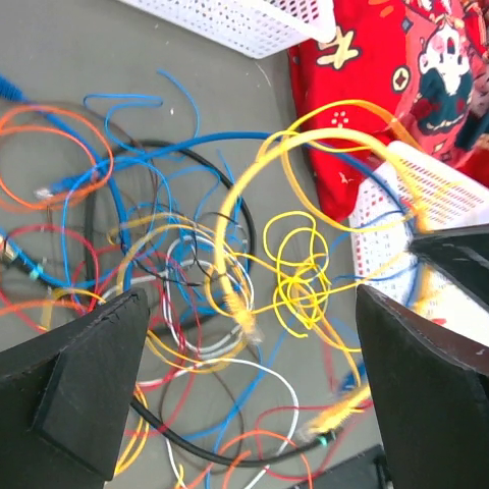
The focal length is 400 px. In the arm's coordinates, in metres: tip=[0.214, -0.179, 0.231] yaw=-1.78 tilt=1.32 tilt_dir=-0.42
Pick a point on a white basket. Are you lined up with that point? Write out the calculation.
White basket: at (257, 28)
Going straight down, the gripper lands at: (79, 350)
Error right in the picture ≈ 0.120 m
Error up in the picture ≈ 0.361 m
Picture right, in the arm's axes = (cos(yaw), sin(yaw)) = (cos(-1.78), sin(-1.78)) = (-0.208, -0.978)
Picture up, in the arm's axes = (-sin(yaw), cos(yaw)) = (0.978, -0.208)
Move = error right × picture right + error up × picture up = 0.120 × (-0.208, -0.978) + 0.361 × (0.978, -0.208) = (0.328, -0.192) m
Goal = tip + move = (0.214, -0.179) + (0.328, -0.192) = (0.542, -0.371) m
Length of the move = √(0.328² + (-0.192)²) = 0.380 m
Lined up (within 0.02 m)? 0.380 ≥ 0.02, so no
